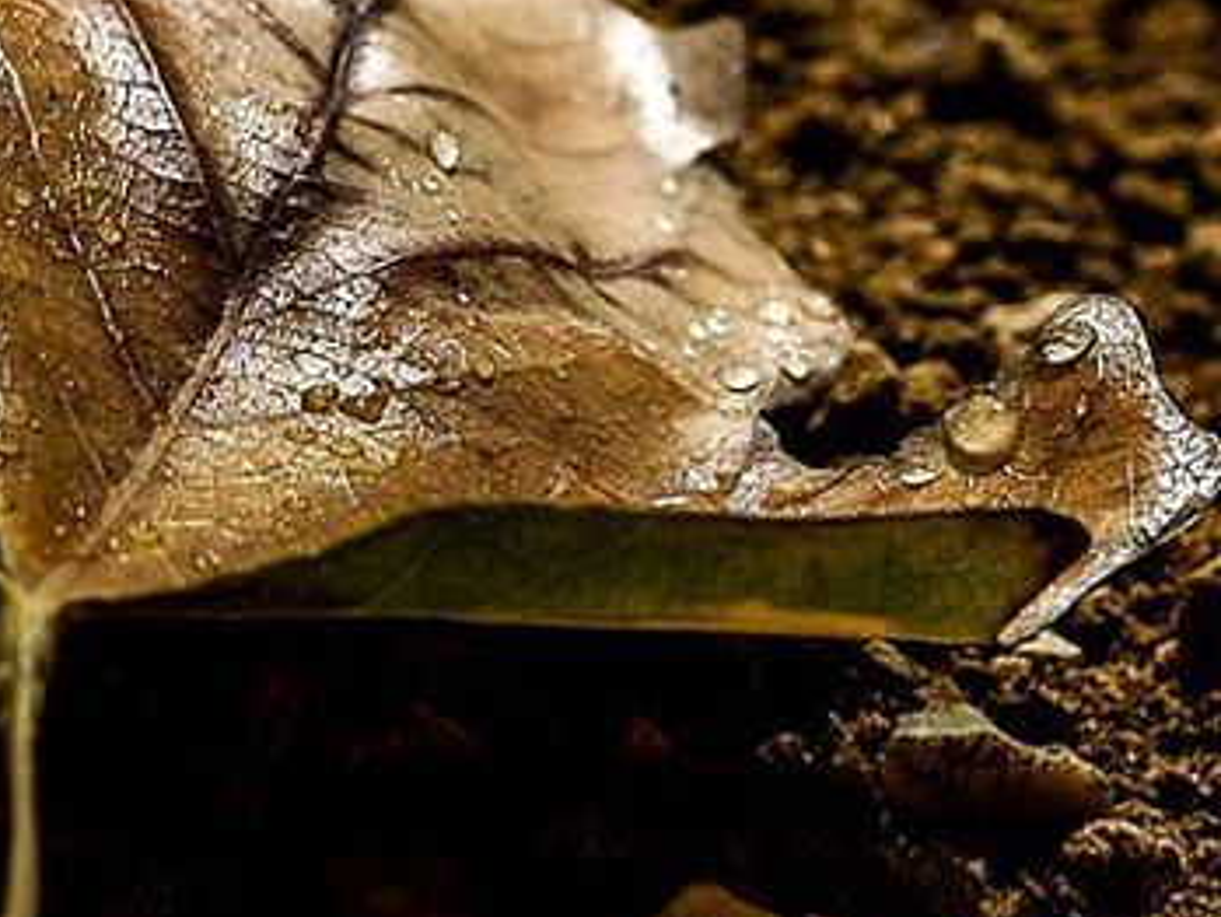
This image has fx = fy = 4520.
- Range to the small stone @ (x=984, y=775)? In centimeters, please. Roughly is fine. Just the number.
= 21
